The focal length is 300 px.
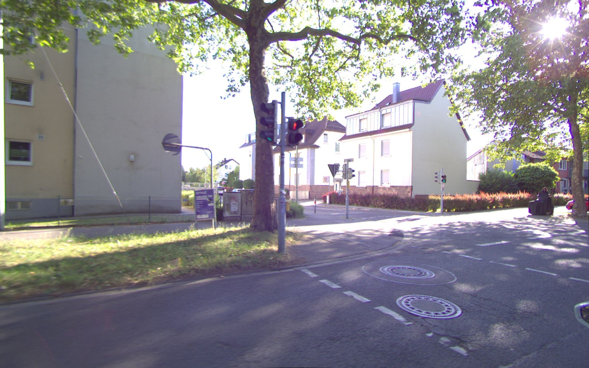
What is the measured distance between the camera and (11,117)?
1403 centimetres

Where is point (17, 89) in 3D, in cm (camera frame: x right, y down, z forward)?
(-1515, -507, 1640)

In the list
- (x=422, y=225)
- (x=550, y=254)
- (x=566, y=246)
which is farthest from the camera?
(x=422, y=225)

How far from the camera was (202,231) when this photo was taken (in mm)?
7913

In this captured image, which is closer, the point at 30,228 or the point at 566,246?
the point at 566,246

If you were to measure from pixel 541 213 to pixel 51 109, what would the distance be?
29611mm

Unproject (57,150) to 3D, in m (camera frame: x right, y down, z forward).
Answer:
(-11.82, -1.69, 14.90)

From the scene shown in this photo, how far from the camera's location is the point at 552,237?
1000cm

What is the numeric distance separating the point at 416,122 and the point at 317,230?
23045 mm

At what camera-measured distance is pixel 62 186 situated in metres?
15.0

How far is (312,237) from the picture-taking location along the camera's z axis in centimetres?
857

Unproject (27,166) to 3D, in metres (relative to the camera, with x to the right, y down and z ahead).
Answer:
(-12.80, -0.91, 14.34)

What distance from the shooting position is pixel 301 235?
28.4 feet

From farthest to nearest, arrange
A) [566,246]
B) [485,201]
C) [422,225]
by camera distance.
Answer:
[485,201] > [422,225] > [566,246]

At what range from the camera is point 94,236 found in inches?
304

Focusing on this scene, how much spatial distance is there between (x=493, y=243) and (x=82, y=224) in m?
13.6

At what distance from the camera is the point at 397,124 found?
30.0 meters

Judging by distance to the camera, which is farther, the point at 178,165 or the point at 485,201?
the point at 485,201

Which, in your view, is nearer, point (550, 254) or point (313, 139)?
point (550, 254)

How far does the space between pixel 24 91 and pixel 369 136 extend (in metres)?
28.1

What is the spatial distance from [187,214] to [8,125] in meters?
8.93

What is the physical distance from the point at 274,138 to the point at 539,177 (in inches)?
1539

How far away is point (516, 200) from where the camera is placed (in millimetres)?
27786
